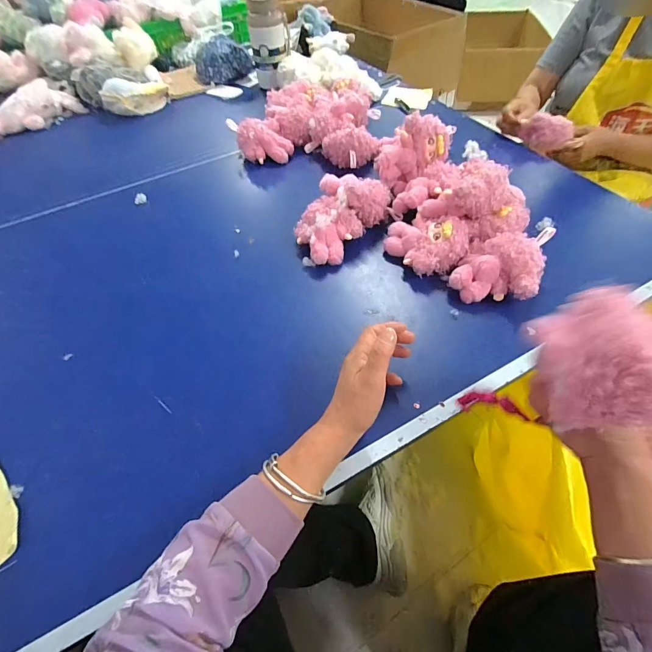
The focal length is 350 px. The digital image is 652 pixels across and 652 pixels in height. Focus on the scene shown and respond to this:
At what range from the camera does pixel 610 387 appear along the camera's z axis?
25.9 centimetres

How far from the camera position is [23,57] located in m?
1.038

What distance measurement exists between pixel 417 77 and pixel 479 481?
154.9 cm

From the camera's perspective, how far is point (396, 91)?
36.74 inches

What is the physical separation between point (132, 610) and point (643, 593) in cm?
40.8

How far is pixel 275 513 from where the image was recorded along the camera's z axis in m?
0.329

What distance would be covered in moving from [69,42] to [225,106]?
0.469 metres

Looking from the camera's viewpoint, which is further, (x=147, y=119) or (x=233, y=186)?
(x=147, y=119)

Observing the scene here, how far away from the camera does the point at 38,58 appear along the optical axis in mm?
1004

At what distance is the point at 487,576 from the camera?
77.2cm

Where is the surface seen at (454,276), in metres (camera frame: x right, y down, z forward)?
(0.188, -0.071, 0.516)

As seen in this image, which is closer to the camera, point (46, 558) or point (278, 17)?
point (46, 558)

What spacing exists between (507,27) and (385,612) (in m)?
2.797

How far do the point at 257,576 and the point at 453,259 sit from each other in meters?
0.461

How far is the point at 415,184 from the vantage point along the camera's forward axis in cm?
59.6

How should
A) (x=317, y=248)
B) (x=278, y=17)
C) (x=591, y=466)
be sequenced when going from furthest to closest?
(x=278, y=17), (x=317, y=248), (x=591, y=466)

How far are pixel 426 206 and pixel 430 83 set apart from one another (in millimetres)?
1296

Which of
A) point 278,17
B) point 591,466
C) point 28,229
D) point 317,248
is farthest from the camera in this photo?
point 278,17

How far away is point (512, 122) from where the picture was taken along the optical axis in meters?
0.764

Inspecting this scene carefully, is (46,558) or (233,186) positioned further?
(233,186)

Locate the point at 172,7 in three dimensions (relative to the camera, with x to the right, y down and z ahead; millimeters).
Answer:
(-497, -1030, 1145)

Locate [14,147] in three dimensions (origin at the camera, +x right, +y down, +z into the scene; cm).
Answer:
(-83.3, -47.9, 95.0)

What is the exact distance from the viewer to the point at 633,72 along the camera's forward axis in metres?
0.755
